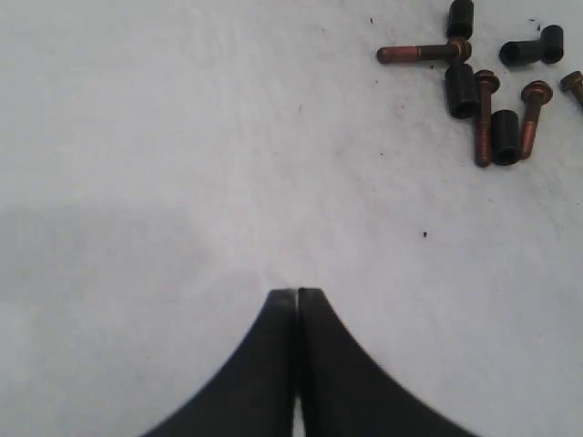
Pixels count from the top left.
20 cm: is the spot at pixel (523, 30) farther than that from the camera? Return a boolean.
True
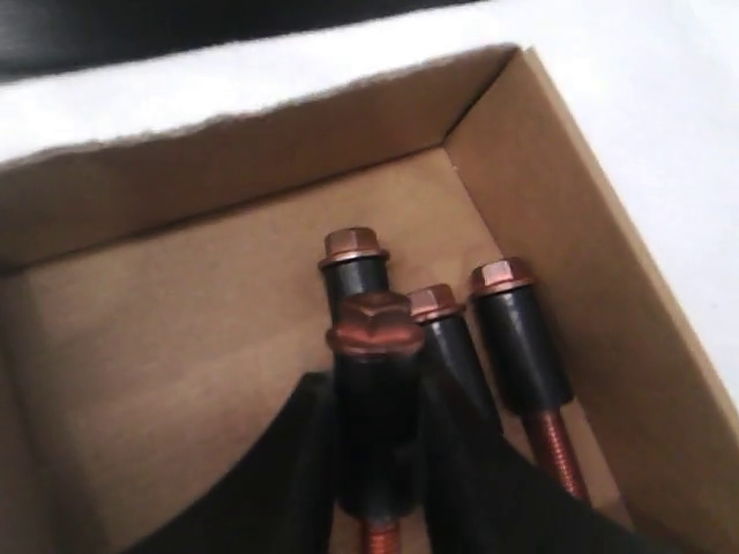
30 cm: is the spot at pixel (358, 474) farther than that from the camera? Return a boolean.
False
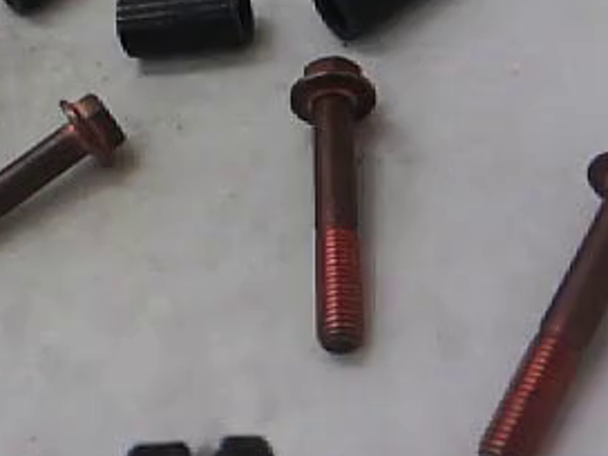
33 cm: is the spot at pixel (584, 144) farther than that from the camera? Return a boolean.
False
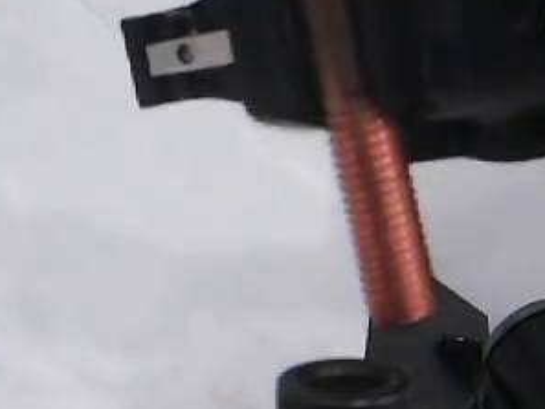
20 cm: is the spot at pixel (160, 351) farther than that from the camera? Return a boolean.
True
